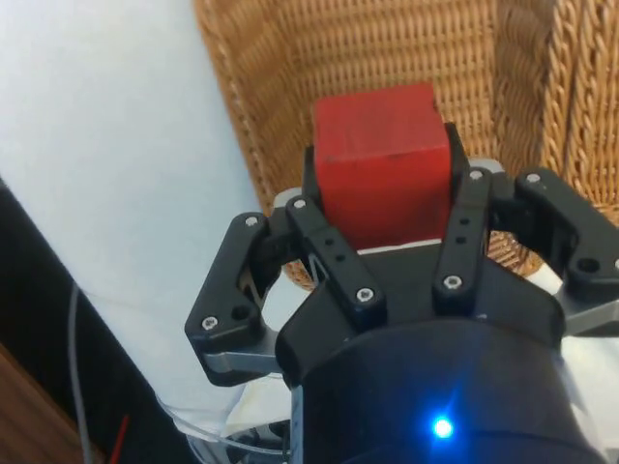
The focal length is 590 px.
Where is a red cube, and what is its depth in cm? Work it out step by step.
Pixel: (384, 160)
Endpoints: (317, 177), (451, 157)
Size in pixels = √((451 - 317)² + (177 - 157)²) = 135 px
True size ≈ 4.2 cm
Distance = focal length · true size / size in pixels = 590 · 4.2 / 135 = 18.4 cm
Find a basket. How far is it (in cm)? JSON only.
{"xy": [290, 57], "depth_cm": 38.8}
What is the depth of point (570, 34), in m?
0.308
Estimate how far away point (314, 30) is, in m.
0.375
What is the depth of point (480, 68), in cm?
38.3
